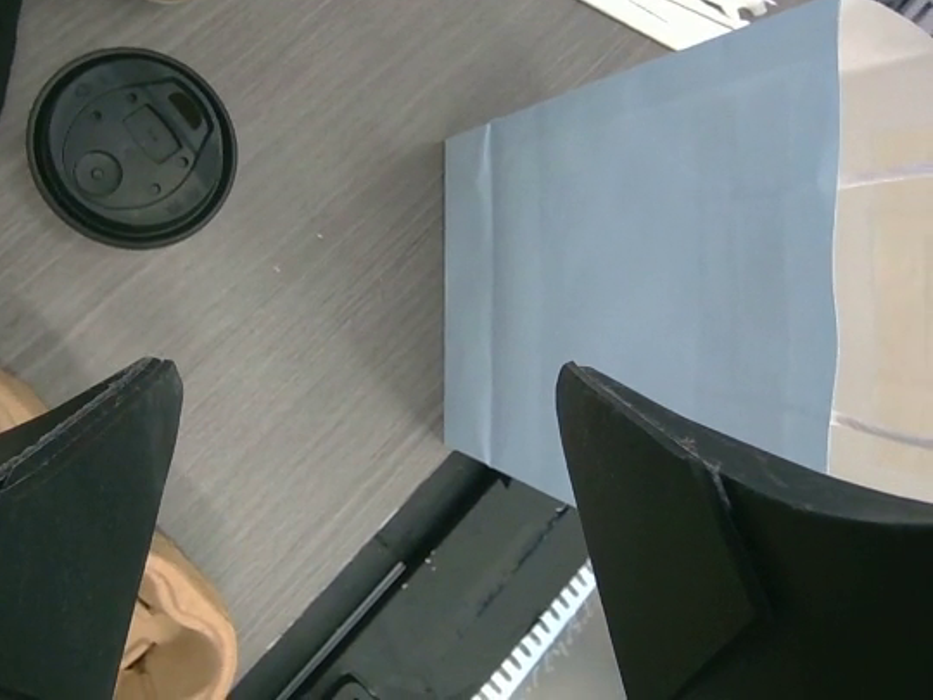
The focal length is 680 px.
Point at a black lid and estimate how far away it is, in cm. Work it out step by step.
Pixel: (132, 151)
Endpoints: (28, 148), (235, 148)
Span in pixels = 235 − 28 = 207 px
Real span ≈ 8.7 cm
Depth = focal length × real span ÷ span in pixels = 680 × 8.7 ÷ 207 = 28.6 cm
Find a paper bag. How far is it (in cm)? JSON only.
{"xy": [640, 220], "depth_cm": 30.0}
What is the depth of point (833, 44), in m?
0.222
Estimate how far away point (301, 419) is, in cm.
42.5
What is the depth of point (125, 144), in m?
0.287
